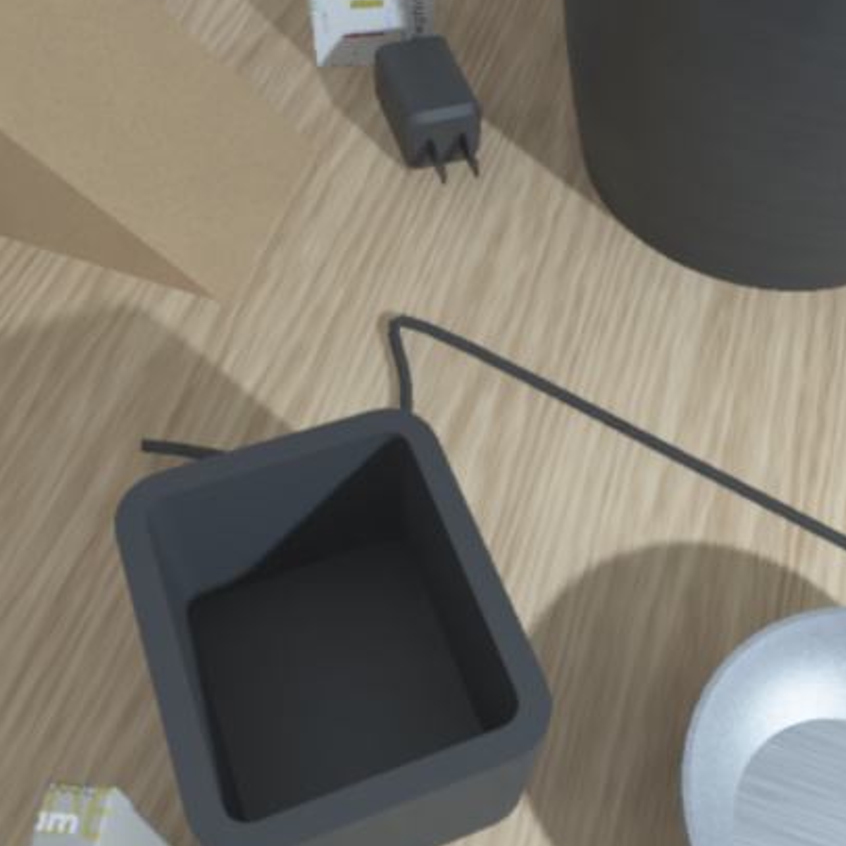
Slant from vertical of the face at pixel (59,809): 90°
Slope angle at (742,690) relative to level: 54°
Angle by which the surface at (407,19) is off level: 90°
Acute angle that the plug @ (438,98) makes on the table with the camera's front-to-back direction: 19°
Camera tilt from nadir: 34°
